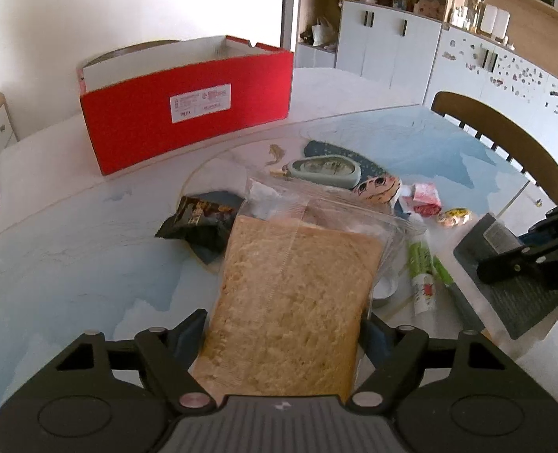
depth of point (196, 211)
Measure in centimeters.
23.0 centimeters
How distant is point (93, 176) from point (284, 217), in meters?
0.294 meters
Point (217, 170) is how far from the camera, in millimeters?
324 millimeters
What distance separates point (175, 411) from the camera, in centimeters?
5.4 centimeters
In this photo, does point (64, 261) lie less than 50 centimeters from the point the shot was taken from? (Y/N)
Y
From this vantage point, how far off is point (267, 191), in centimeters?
16.0 centimeters
